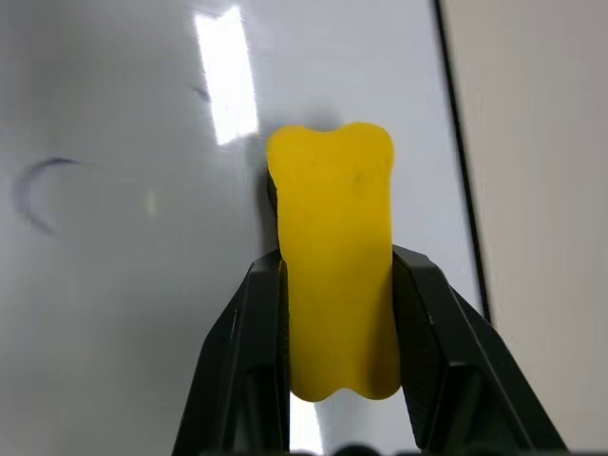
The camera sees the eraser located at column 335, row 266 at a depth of 8.7 cm.
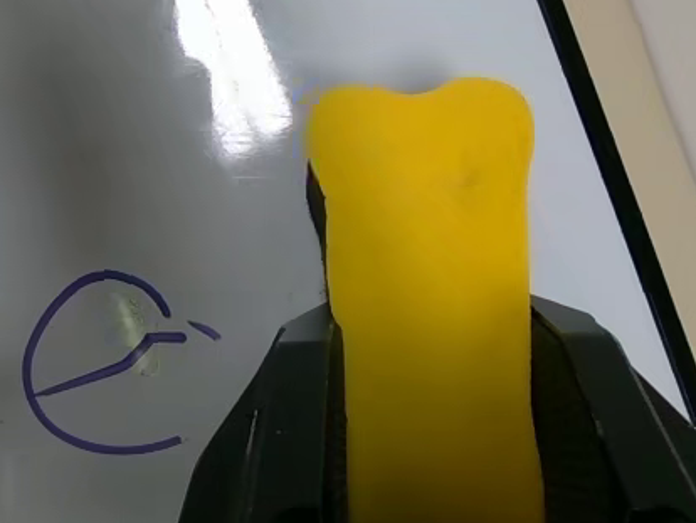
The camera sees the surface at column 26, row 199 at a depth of 11.4 cm.
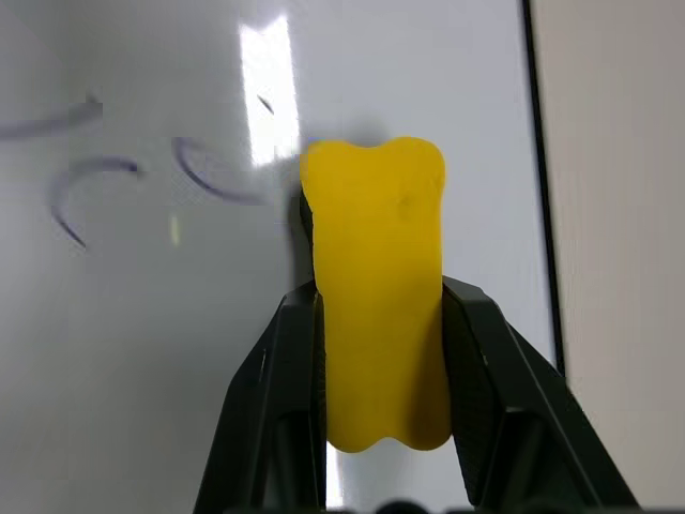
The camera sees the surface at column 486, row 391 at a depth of 6.6 cm.
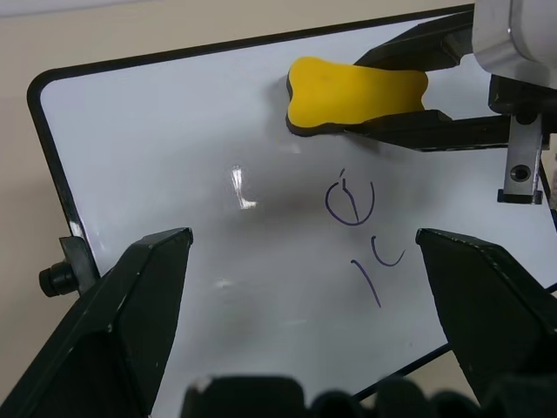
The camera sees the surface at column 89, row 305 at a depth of 6.2 cm.
